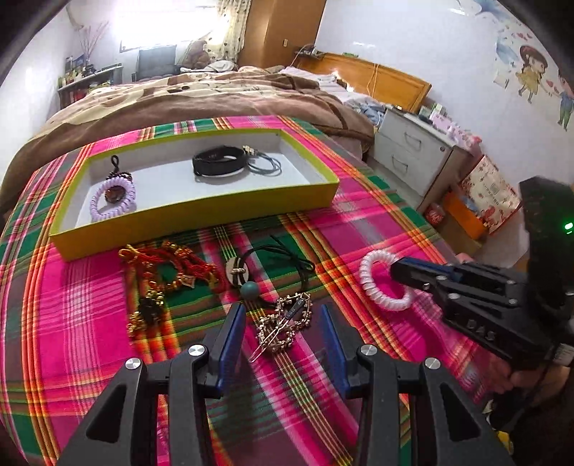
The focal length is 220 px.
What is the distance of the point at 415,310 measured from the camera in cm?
16.6

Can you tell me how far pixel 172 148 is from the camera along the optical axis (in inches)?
9.33

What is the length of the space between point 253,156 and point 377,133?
0.954 meters

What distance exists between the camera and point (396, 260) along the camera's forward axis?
0.584ft

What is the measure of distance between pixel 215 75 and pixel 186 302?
1.499 m

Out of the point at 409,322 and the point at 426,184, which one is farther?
the point at 426,184

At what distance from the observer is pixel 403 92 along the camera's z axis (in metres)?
0.995

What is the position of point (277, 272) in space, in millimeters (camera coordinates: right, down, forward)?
(-5, 16, 168)

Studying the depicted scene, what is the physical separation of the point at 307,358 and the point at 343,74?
2.009m

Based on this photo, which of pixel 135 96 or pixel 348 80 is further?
pixel 348 80

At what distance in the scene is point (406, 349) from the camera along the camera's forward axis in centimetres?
14.0

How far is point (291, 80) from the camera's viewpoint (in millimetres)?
1095

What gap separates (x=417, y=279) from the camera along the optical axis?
0.147 meters

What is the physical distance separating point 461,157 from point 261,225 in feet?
3.757

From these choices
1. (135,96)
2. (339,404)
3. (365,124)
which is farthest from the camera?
(365,124)

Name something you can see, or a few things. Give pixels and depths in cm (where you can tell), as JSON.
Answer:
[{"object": "lilac spiral tie", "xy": [112, 200]}, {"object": "gold rhinestone hair clip", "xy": [283, 322], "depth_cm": 13.4}, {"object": "black band", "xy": [219, 163]}, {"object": "yellow tray", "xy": [201, 212], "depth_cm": 16.4}, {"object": "teal bead", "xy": [250, 289], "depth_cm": 14.2}]

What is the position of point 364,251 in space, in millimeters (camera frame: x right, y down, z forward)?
(76, 1, 202)

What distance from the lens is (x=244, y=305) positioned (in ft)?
0.475
